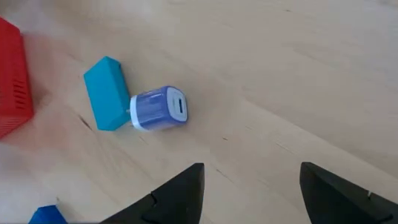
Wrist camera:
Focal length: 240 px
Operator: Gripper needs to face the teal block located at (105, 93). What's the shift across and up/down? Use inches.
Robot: left: 5 in; up: 0 in
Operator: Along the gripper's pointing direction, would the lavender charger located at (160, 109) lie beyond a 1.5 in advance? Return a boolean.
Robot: true
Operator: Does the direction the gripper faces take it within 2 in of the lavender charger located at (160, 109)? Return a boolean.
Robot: false
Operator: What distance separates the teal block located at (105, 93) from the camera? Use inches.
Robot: 9 in
